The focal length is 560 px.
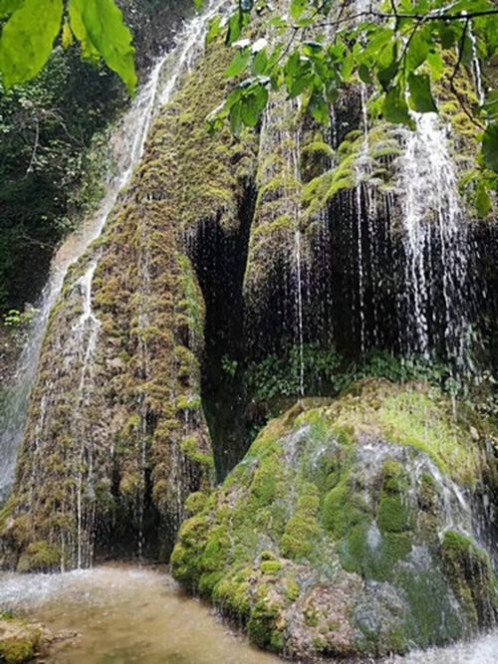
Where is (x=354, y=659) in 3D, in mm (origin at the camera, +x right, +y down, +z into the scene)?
(730, 2275, 3871)

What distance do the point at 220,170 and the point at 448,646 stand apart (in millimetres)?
7093

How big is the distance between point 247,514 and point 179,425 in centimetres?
206

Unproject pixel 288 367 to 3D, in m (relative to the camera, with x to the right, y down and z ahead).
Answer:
(0.56, 0.51, 7.93)

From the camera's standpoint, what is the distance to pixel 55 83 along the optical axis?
14031 millimetres

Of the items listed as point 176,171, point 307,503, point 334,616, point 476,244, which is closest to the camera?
point 334,616

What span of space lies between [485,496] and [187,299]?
4.64 meters

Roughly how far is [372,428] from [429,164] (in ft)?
10.8

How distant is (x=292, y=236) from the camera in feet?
24.1

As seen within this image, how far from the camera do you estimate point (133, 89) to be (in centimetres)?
86

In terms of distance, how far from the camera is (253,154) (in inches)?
352

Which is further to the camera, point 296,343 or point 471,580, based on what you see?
point 296,343

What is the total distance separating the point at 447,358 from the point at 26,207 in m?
10.7

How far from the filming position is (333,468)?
5281 mm

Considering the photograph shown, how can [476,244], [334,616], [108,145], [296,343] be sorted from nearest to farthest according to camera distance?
1. [334,616]
2. [476,244]
3. [296,343]
4. [108,145]

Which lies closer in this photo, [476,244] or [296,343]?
[476,244]

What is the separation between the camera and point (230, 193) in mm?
8562

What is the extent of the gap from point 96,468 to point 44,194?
8.75 meters

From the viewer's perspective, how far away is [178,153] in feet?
31.5

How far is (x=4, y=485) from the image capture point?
8.38 m

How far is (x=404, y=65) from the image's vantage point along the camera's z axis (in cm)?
125

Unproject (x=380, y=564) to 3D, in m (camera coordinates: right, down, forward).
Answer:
(1.07, 1.88, 4.50)

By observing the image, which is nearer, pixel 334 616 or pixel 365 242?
pixel 334 616
